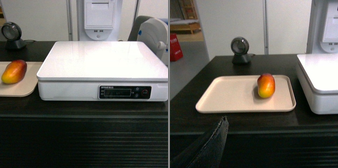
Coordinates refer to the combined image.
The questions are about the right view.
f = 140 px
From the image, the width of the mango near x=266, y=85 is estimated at 0.06 metres.
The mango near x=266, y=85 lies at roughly 0.44 metres from the camera.
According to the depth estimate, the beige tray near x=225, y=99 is 0.47 metres from the camera.
